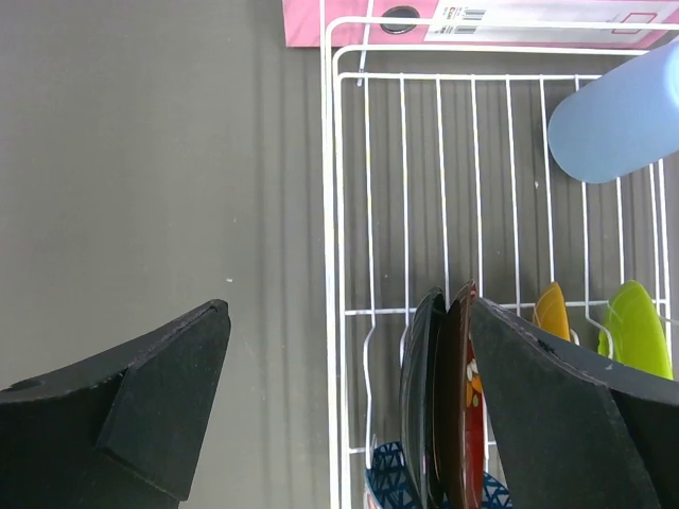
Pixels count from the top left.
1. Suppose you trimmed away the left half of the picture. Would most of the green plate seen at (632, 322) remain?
Yes
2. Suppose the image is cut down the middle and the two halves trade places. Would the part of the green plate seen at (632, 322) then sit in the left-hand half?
Yes
